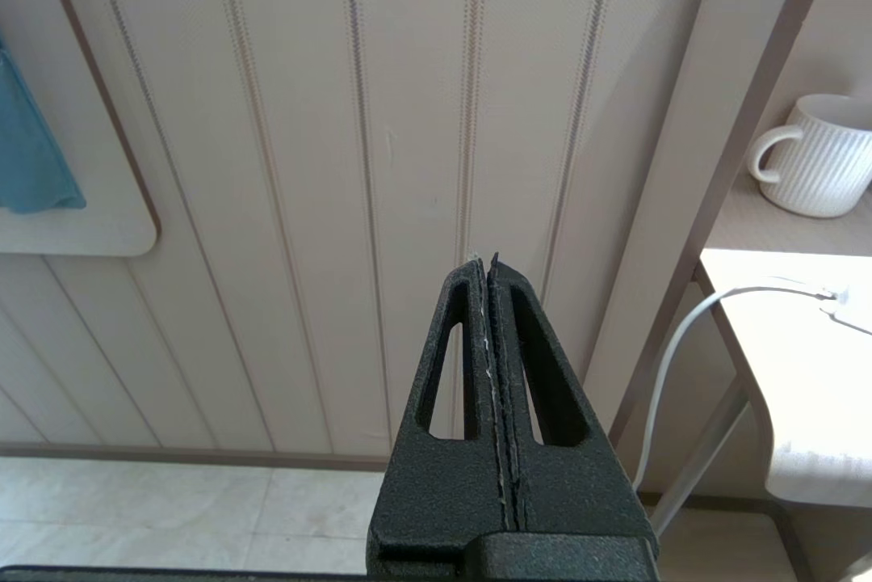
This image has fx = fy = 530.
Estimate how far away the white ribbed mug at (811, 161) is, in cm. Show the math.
Real span ≈ 13.5 cm
Edge pixels: (783, 208), (851, 98)
Apparent span = sqrt((851 - 783)^2 + (208 - 98)^2) = 129 px
Distance = focal length * real span / apparent span = 530 * 13.5 / 129 = 55.5 cm
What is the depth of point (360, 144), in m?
0.548
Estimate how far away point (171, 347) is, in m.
0.798
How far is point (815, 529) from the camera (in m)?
0.938
